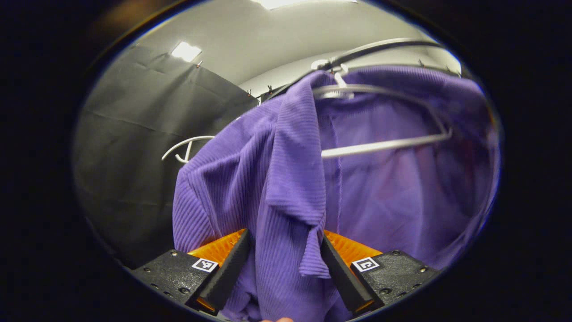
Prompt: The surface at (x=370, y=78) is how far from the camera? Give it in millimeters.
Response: 128 mm

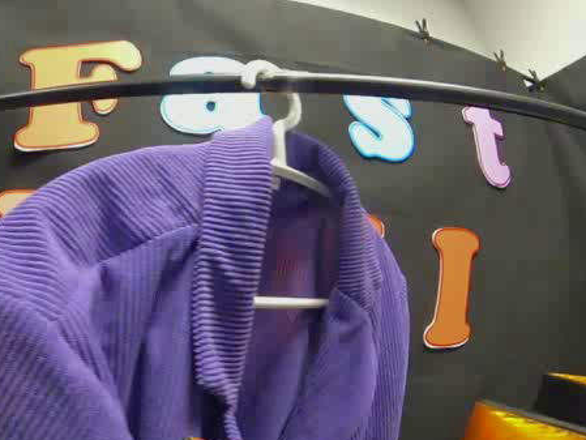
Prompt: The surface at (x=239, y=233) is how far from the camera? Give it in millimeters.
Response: 209 mm

